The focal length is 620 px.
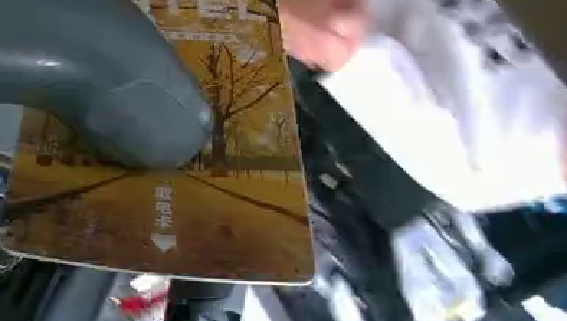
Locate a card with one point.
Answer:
[184, 176]

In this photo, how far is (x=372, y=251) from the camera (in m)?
2.143

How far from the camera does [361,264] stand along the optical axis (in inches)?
84.09

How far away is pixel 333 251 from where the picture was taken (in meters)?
2.155

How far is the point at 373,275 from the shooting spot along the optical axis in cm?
212.3

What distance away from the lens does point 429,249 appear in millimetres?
2008

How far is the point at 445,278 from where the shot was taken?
6.506 ft

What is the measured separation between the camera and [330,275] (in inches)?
84.23
